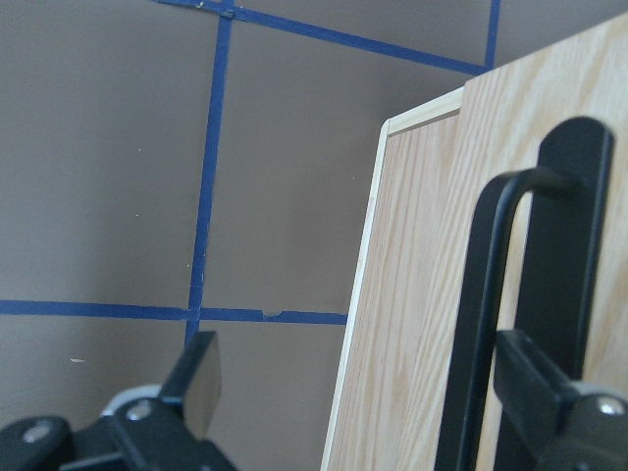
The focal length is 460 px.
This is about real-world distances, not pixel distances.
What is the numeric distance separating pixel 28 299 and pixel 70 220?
0.064 m

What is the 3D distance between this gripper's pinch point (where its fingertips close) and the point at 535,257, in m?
0.074

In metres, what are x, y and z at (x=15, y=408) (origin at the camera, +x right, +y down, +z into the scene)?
(-0.222, 0.126, 0.330)

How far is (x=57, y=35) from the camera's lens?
32.2cm

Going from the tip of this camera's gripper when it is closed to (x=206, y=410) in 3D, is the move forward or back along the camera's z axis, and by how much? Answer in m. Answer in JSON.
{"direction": "back", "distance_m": 0.031}

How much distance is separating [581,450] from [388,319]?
247 millimetres

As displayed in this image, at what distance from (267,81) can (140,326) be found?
21.5 cm

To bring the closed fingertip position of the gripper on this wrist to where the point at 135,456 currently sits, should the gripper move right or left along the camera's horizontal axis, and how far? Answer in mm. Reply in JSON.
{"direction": "left", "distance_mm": 46}

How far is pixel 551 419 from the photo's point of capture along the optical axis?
10.8 cm

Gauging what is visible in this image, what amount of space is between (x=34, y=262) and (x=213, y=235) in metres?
0.126

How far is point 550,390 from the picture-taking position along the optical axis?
0.110m

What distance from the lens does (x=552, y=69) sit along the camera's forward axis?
199 millimetres

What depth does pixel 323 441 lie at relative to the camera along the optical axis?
40.2 cm

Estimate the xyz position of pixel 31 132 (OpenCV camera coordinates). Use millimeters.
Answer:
(-204, -71, 322)

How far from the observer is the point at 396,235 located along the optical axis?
337mm

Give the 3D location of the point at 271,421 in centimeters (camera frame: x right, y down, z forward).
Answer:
(-4.3, 15.8, 38.7)

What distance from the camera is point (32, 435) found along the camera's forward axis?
91mm

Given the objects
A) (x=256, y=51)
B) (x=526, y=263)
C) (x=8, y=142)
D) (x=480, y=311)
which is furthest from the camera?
(x=256, y=51)

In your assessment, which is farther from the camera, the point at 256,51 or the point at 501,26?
the point at 501,26

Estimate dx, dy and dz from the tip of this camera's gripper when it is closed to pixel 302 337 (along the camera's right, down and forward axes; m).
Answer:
(-0.028, 0.049, 0.231)

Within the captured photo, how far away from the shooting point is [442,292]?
0.841 ft

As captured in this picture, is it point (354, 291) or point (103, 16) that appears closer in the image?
point (103, 16)

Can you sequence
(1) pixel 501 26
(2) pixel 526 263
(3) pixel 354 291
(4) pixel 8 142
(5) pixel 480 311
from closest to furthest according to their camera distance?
(5) pixel 480 311
(2) pixel 526 263
(4) pixel 8 142
(3) pixel 354 291
(1) pixel 501 26

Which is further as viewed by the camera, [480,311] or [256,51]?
[256,51]

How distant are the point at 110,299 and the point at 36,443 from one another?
275 mm

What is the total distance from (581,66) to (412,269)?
0.517 feet

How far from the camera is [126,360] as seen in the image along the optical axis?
0.350 m
